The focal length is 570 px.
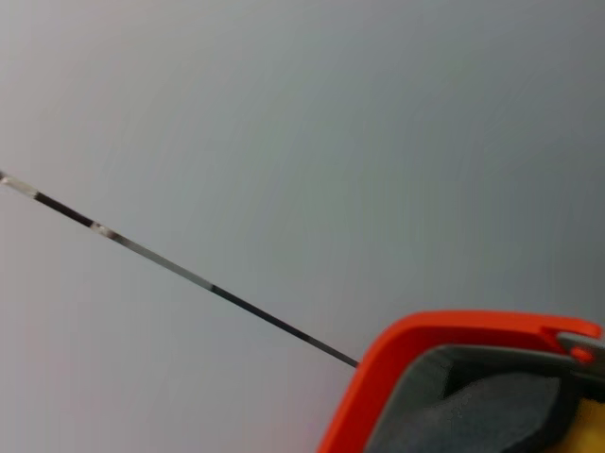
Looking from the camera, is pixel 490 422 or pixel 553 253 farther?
pixel 553 253

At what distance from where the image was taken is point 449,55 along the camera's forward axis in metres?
0.37

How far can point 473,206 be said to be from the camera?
0.38 metres

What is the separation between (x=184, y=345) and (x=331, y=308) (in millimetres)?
93

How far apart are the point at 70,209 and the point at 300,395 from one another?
177 mm

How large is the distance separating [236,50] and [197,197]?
0.289ft

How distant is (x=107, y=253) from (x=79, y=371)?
0.228ft

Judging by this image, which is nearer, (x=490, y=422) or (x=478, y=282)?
(x=490, y=422)

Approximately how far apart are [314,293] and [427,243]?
82 mm

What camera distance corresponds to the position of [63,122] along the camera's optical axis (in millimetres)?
312

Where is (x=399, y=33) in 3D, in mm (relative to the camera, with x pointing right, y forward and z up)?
(64, 358, 121)

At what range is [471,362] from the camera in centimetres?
29.3

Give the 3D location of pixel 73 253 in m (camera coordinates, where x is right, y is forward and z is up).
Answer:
(-0.122, 0.317, -0.013)

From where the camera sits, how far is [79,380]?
12.92 inches

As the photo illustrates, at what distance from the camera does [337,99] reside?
348mm

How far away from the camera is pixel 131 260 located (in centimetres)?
32.6

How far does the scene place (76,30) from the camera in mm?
310

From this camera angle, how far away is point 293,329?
0.36 meters

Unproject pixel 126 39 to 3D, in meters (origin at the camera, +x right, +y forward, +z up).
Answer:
(-0.093, 0.317, 0.104)

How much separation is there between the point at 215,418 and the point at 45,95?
20.8 cm
